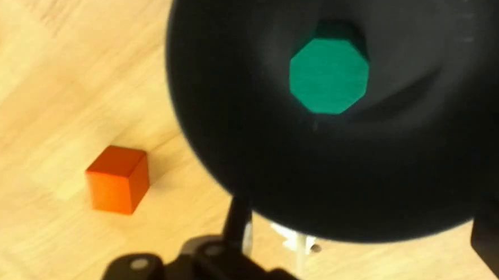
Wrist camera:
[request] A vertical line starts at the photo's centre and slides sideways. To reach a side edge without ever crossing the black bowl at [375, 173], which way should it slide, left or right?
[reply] left
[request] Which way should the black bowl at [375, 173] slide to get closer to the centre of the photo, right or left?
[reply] left
